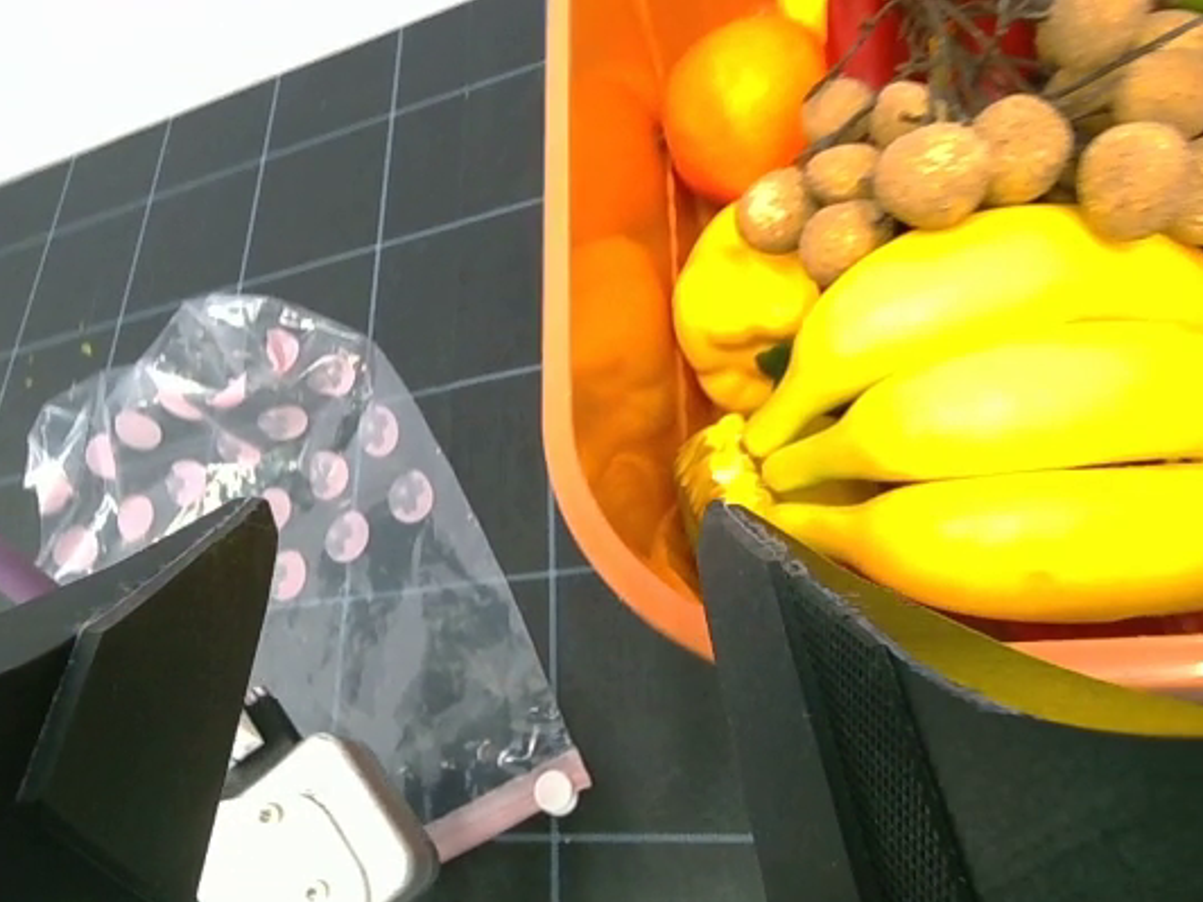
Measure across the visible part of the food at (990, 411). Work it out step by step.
Real size ≈ 3.2 cm
Edges: (985, 346), (995, 472)
Size in the image = √((995 - 985)² + (472 - 346)²) = 126 px
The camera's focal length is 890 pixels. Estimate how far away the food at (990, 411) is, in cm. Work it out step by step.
Distance from the camera = focal length · real size / size in the image = 890 · 3.2 / 126 = 22.6 cm
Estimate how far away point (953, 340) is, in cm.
22.3
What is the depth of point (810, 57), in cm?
34.1
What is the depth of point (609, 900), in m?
0.33
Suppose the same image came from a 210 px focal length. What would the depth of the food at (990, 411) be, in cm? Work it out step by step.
Distance from the camera = focal length · real size / size in the image = 210 · 3.2 / 126 = 5.3 cm
